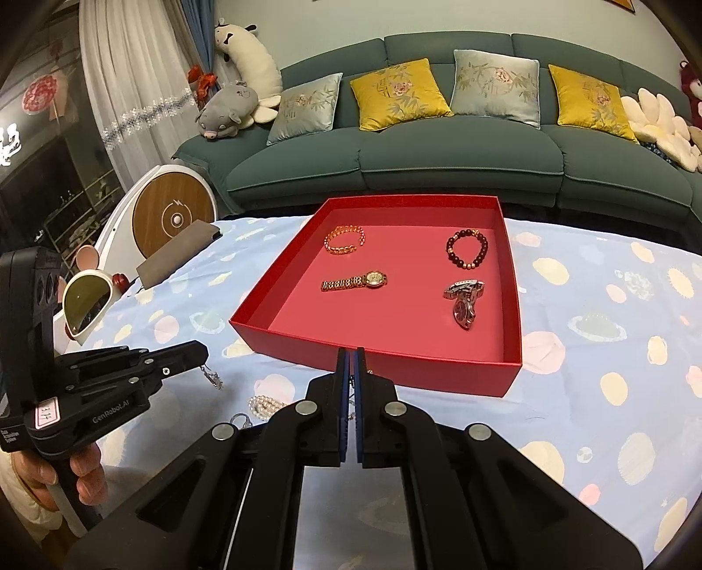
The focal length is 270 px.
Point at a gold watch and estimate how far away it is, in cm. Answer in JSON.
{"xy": [374, 279], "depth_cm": 29.1}
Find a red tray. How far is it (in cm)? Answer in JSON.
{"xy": [413, 341], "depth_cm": 22.9}
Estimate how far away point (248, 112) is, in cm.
117.0
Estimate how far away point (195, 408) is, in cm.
21.7
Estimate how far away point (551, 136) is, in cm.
65.5
